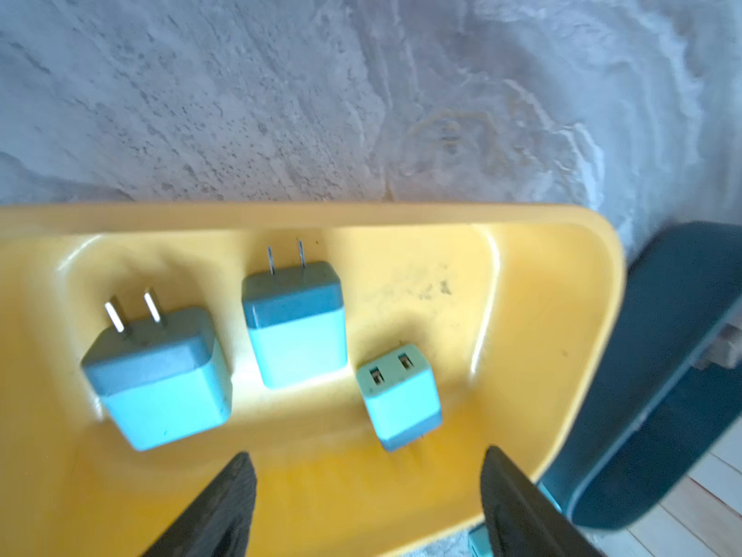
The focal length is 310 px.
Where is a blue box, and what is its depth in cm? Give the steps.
Pixel: (395, 381)
Opposite edges: (385, 354), (418, 437)
Size in pixels = √((418 - 385)² + (437 - 354)²) = 89 px
Real size ≈ 4.9 cm
Depth = focal length × real size / size in pixels = 310 × 4.9 / 89 = 17.1 cm
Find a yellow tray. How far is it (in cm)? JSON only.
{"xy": [494, 285], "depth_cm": 19.1}
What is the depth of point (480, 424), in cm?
20.2
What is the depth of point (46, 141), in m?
0.10
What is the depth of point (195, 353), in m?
0.12
